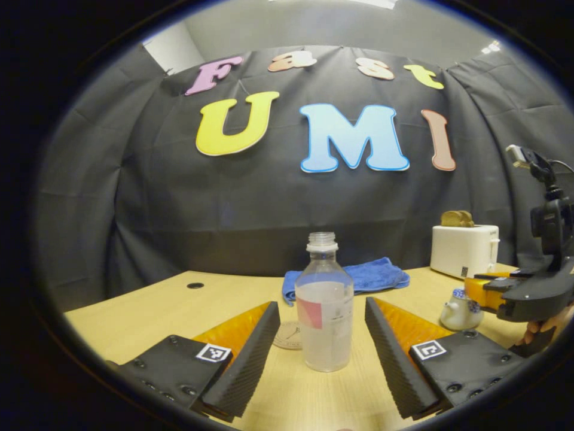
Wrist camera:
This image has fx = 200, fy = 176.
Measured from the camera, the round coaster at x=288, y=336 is 27.8 cm away.
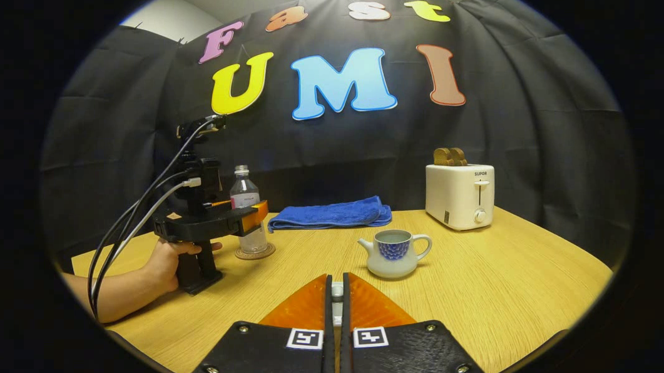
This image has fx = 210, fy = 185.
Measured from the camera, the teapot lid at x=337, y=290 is 11.3 cm away.
